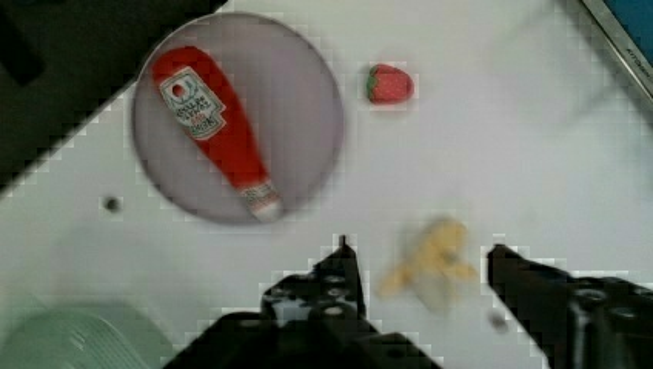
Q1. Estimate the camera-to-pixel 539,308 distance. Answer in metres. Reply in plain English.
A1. I'd estimate 0.141 m.

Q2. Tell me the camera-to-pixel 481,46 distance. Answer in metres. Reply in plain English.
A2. Approximately 0.569 m.

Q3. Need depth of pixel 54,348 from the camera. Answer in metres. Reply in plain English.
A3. About 0.504 m.

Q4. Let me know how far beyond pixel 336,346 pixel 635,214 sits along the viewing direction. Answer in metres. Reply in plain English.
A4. Around 0.492 m, I think.

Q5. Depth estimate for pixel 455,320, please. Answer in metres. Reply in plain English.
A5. Roughly 0.568 m.

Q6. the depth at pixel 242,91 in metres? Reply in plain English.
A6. Somewhere near 0.539 m.

